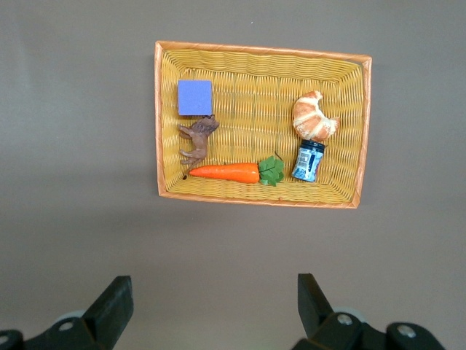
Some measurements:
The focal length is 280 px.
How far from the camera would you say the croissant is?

Close to 53.6 cm.

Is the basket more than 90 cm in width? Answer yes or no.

No.

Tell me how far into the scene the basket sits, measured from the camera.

The camera is 56.4 cm from the basket.

